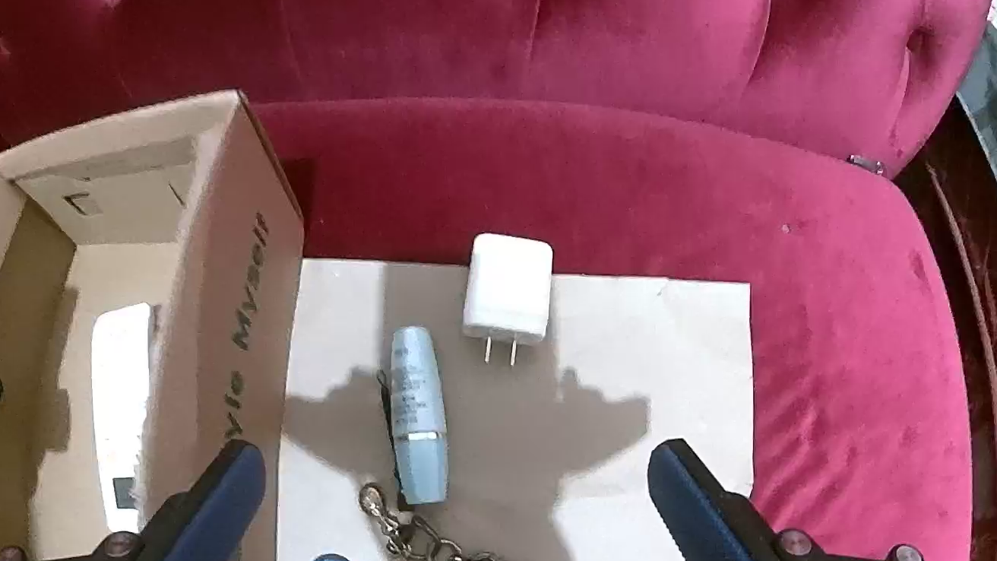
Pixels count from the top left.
Sliding the larger white charger over to the pale blue tube would move it in the image in this vertical direction: down.
Toward the metal keychain, the pale blue tube must move in the image in this vertical direction: down.
